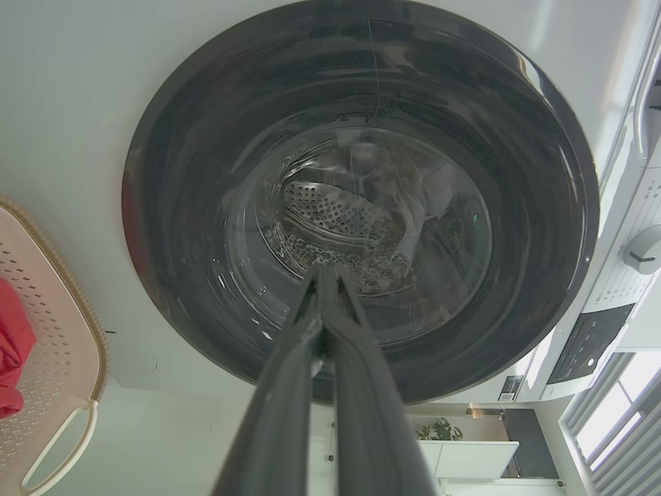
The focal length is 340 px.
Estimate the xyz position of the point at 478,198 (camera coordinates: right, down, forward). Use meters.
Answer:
(0.137, -0.045, 0.315)

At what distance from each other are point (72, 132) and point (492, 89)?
38.2 cm

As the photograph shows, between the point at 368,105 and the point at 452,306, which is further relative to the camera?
the point at 452,306

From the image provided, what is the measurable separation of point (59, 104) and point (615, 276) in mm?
637

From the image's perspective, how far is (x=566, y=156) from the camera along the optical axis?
29.2 centimetres

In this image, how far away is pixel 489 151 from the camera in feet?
0.968

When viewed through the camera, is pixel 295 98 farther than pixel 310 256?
No

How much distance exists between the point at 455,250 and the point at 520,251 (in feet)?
0.198

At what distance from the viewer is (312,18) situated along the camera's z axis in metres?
0.260

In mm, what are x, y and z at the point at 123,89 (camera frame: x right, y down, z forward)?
(-184, -142, 295)

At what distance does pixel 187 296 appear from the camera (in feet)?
1.254

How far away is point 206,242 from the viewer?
0.363 meters

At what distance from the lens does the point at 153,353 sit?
47.7 cm

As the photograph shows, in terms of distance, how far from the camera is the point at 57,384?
39.3cm

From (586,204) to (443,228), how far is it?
12.4 centimetres

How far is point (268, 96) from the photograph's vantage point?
28.2cm

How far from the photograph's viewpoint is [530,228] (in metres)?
0.311

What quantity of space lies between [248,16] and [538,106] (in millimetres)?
244

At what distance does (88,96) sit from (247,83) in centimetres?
15.6

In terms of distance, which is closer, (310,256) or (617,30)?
(617,30)

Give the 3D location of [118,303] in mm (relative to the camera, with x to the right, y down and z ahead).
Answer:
(-278, 73, 427)
